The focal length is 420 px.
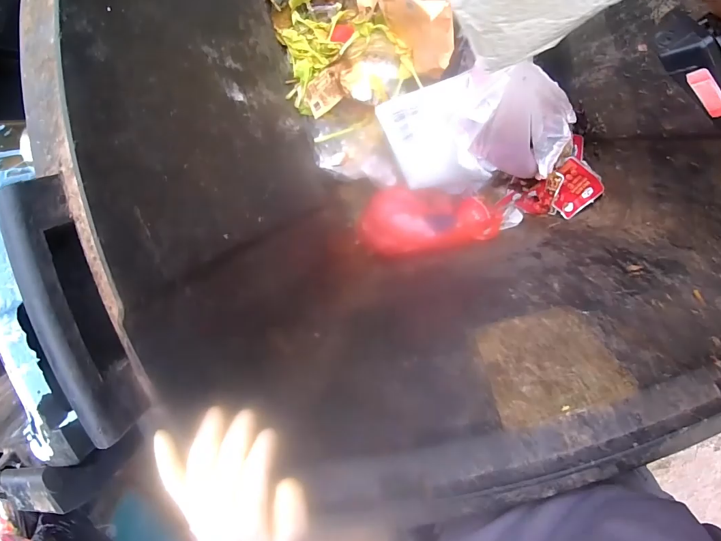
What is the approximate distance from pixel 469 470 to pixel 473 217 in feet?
2.398

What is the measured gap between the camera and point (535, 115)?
2.126 ft

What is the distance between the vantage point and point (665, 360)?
316mm

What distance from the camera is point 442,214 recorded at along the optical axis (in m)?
0.923

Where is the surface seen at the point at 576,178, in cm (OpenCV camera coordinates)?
(48.3, -21.8, 85.0)

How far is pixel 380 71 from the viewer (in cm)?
81.1

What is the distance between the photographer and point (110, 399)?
24.9cm

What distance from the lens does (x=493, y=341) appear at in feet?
1.497

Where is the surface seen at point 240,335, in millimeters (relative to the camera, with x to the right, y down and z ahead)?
(-131, 67, 436)

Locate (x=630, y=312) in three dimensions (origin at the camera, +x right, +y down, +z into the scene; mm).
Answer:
(315, 47, 417)

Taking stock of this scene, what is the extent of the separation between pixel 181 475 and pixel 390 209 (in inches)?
27.86

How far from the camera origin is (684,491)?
1.288 m

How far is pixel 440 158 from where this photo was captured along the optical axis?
80.8 cm

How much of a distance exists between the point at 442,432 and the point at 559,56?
2.857 feet

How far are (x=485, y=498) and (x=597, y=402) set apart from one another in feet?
0.425

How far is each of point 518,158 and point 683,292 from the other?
45.8cm

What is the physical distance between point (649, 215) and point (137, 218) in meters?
0.829

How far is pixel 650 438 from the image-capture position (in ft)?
0.849
